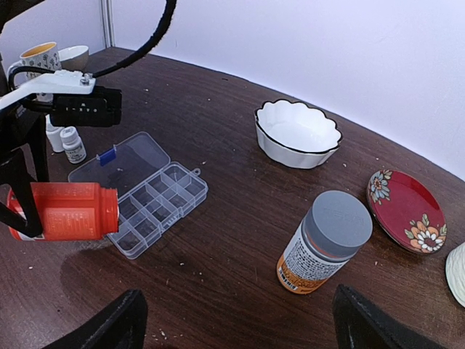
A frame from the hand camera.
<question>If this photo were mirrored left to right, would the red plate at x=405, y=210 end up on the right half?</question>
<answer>no</answer>
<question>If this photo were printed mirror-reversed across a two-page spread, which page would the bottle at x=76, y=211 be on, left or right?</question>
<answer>right</answer>
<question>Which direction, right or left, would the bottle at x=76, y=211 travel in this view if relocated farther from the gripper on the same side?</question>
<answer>left</answer>
